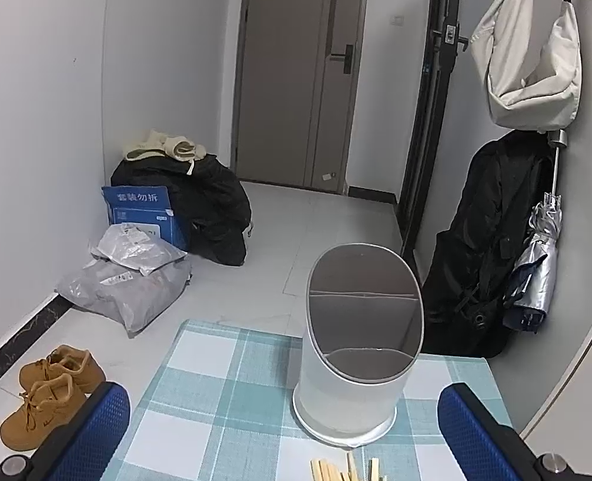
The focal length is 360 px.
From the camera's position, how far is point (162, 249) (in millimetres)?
1262

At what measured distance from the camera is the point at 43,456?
57 millimetres

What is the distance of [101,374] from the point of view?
0.834 m

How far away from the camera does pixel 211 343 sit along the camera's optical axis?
1.486 ft

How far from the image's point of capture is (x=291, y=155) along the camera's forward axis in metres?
2.619

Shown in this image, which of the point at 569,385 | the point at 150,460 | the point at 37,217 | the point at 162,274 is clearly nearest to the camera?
the point at 150,460

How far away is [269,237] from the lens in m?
1.819

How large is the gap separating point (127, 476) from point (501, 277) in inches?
23.59

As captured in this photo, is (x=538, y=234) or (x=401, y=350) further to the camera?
(x=538, y=234)

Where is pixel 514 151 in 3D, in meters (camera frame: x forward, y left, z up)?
(0.524, -0.368, 0.162)

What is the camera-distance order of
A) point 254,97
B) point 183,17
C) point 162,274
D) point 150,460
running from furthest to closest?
point 254,97 > point 183,17 > point 162,274 > point 150,460

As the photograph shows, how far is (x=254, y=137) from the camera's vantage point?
2604mm

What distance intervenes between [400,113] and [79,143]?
201.0 cm

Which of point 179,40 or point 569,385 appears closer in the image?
point 569,385

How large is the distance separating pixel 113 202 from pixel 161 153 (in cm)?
27.2

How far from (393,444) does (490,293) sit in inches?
13.52

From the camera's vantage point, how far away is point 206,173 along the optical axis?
4.462 ft

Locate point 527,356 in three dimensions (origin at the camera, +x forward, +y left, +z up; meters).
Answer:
(0.529, -0.417, -0.192)

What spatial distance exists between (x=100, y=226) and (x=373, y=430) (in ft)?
4.307

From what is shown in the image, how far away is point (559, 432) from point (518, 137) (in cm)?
51.1

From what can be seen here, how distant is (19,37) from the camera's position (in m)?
0.670

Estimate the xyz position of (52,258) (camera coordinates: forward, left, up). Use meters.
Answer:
(1.017, 0.811, -0.036)

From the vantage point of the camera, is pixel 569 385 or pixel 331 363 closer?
pixel 331 363
